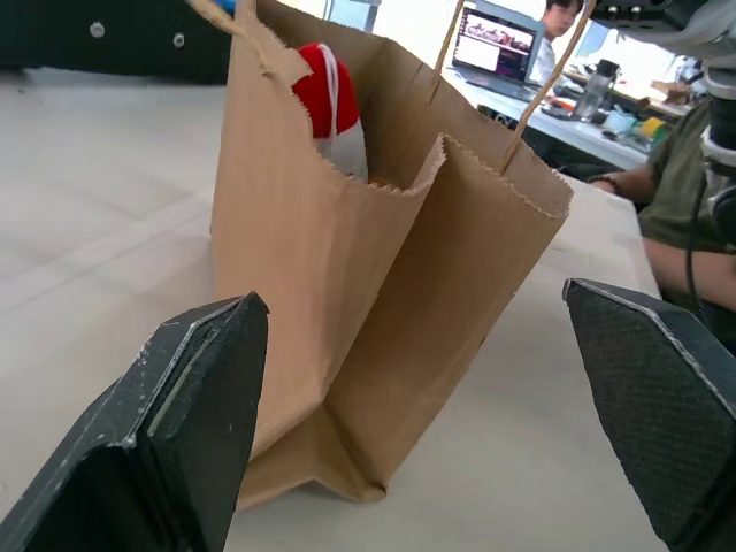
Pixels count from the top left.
[request] Range to the point at 652,335?
A. 29 millimeters
B. 19 millimeters
C. 70 millimeters
D. 45 millimeters
[reply] C. 70 millimeters
[request] Range to the point at 343,447?
A. 352 millimeters
B. 1217 millimeters
C. 655 millimeters
D. 189 millimeters
[reply] D. 189 millimeters
[request] Range to the point at 613,273?
A. 461 millimeters
B. 260 millimeters
C. 146 millimeters
D. 82 millimeters
[reply] A. 461 millimeters
